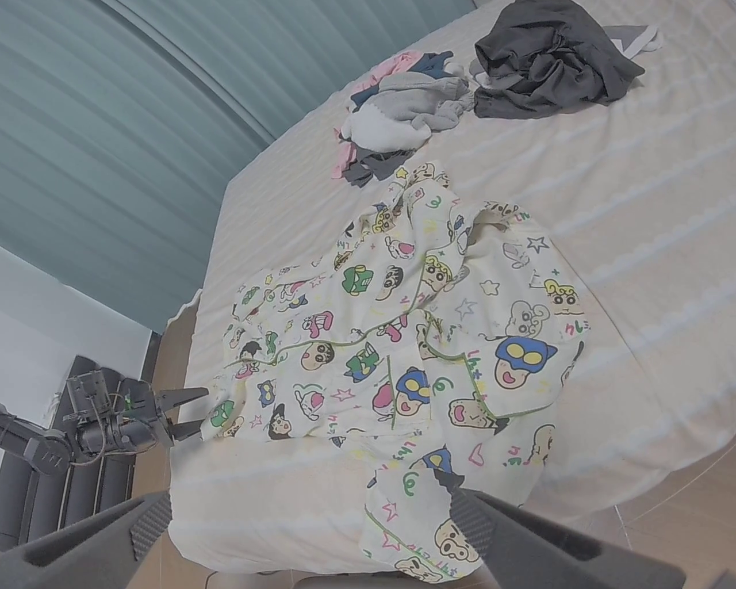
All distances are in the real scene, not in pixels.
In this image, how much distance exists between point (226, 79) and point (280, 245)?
114.4cm

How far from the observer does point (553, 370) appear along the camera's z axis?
0.758ft

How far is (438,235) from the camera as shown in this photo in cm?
38.6

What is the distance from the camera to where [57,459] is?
0.232 m

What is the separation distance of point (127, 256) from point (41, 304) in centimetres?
68.1

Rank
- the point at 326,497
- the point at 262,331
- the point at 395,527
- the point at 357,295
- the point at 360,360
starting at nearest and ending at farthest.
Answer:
the point at 395,527 < the point at 326,497 < the point at 360,360 < the point at 357,295 < the point at 262,331

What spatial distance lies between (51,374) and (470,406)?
2.150 metres

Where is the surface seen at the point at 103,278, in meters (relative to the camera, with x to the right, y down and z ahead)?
(-1.778, -0.183, 1.542)

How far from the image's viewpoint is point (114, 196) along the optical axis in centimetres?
129.5

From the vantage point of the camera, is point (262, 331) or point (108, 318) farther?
point (108, 318)

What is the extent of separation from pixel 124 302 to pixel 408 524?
236.1 cm

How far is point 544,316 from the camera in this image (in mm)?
285

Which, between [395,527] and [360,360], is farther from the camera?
[360,360]

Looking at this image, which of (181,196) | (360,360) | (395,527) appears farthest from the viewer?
(181,196)

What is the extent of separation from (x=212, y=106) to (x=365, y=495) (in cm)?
167.4

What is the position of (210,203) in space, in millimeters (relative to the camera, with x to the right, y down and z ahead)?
(-890, -561, 1574)

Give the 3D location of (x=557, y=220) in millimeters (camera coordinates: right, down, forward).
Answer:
(228, -93, 339)

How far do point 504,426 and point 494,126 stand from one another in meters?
0.496

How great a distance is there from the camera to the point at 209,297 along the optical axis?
0.741m

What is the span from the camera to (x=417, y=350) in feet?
1.057

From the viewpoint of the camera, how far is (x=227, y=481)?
34.0 centimetres

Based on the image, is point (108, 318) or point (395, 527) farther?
point (108, 318)

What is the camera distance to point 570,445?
0.215 meters
